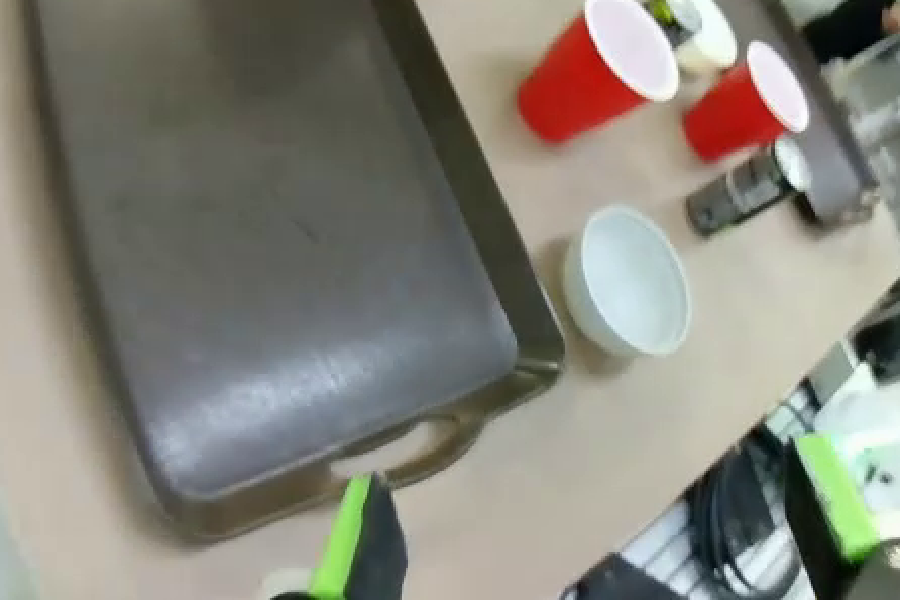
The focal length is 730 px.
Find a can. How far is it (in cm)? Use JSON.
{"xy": [773, 174], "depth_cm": 64.4}
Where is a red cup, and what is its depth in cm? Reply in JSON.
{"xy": [608, 67], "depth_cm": 52.3}
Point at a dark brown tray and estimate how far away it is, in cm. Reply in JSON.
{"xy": [303, 271], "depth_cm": 42.0}
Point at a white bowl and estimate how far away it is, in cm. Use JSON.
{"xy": [622, 275], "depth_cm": 58.3}
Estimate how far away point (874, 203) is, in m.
1.049
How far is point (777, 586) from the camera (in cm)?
78.6
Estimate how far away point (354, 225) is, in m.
0.460
